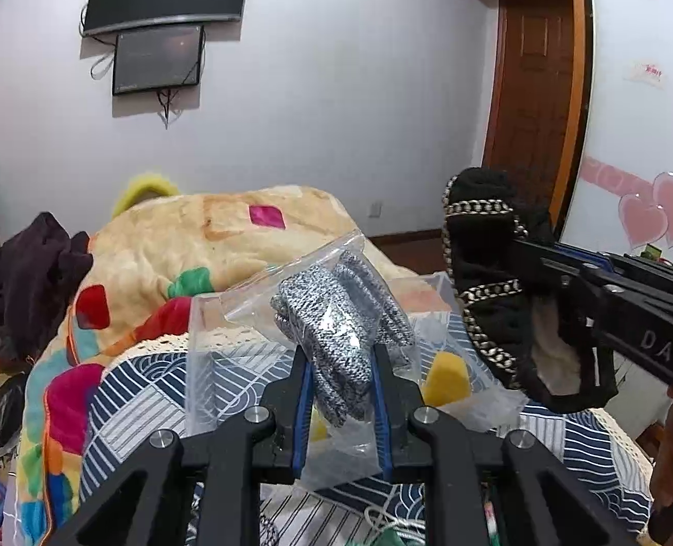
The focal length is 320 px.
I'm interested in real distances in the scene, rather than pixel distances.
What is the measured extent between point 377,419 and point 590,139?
4.539 feet

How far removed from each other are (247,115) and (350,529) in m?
1.52

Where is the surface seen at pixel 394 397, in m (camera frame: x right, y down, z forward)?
(0.017, 0.036, 0.086)

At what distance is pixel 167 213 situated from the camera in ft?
2.20

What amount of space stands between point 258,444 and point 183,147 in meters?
1.48

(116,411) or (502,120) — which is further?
(502,120)

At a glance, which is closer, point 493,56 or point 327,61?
point 327,61

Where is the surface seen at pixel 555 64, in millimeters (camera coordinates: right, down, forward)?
(1343, -1298, 1274)

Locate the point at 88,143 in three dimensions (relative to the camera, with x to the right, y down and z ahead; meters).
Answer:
(-1.100, -0.572, 0.989)

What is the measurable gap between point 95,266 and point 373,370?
0.67 metres

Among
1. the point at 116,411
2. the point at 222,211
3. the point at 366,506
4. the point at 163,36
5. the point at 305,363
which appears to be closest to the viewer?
the point at 305,363

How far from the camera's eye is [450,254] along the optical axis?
0.14 m

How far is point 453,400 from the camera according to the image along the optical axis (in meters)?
0.23

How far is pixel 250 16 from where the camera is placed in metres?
1.05

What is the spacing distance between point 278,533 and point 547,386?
179mm

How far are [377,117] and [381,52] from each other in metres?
0.39

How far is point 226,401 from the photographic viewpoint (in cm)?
24.1

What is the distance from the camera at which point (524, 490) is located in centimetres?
4.6

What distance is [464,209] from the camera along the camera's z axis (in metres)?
0.14

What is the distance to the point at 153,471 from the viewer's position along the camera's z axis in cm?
5.2

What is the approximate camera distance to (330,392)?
105 millimetres

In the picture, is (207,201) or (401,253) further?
(401,253)

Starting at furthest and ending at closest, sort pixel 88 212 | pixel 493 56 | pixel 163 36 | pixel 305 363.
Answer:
pixel 493 56
pixel 88 212
pixel 163 36
pixel 305 363
